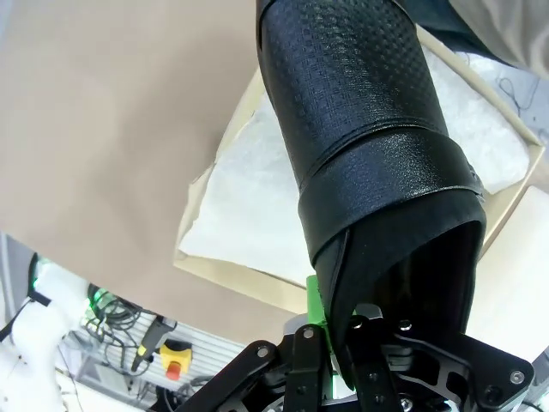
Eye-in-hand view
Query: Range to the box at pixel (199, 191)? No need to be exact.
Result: 33cm.
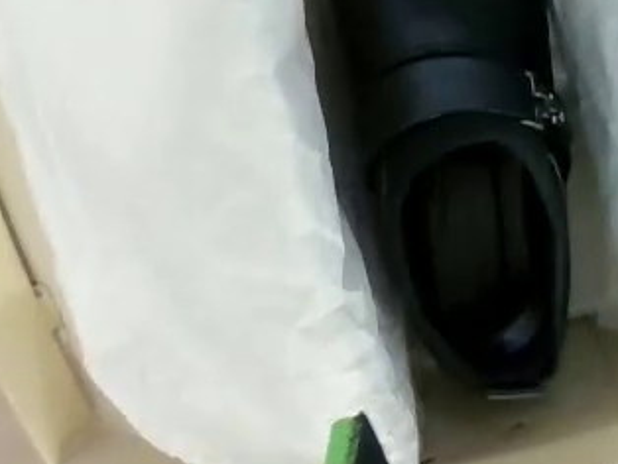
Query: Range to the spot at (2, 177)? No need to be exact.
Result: 35cm.
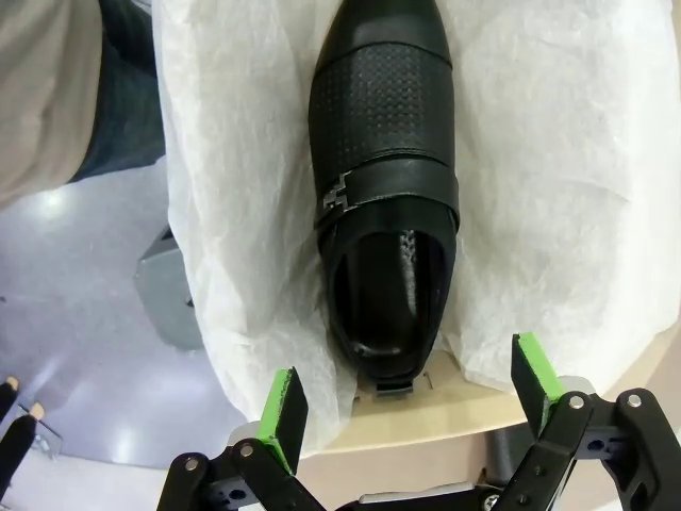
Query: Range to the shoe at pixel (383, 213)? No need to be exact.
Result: 18cm.
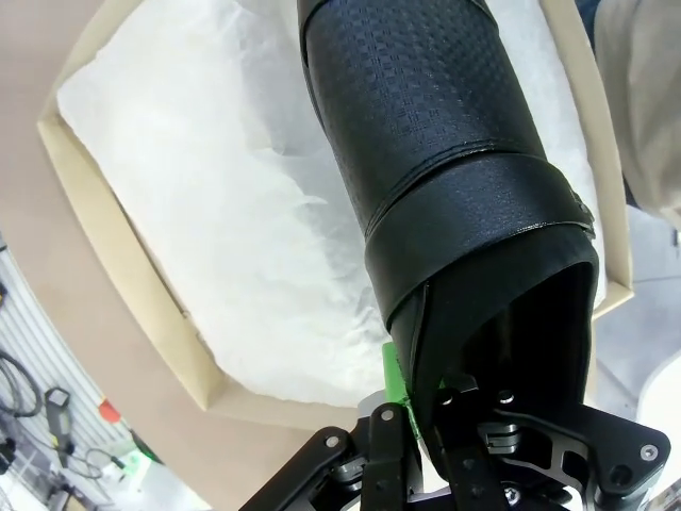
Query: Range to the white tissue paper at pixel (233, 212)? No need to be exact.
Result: 24cm.
